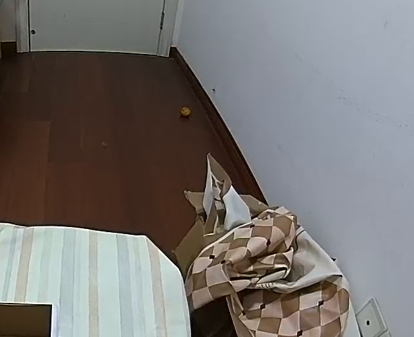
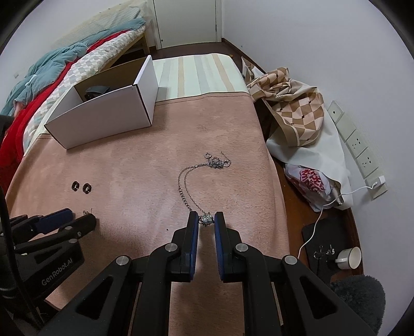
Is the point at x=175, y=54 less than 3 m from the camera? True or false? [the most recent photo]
true
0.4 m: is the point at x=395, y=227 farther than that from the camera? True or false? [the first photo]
true
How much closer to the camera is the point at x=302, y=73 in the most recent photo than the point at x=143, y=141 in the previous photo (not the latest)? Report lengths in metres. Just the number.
1.02
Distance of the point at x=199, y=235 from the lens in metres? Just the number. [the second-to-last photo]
0.99
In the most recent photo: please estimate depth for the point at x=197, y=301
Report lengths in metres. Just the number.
0.11
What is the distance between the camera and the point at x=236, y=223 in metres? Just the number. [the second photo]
0.14
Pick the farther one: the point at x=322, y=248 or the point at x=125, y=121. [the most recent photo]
point at x=322, y=248
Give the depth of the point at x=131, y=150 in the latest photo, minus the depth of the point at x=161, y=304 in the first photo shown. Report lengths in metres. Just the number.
-0.30
